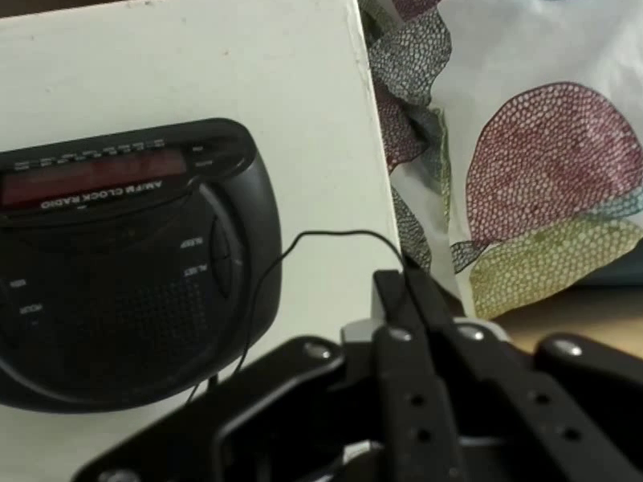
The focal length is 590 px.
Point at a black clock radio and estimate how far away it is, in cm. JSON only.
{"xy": [97, 240], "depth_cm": 21.4}
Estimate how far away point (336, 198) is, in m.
0.286
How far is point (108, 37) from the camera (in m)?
0.250
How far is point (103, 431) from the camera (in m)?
0.270
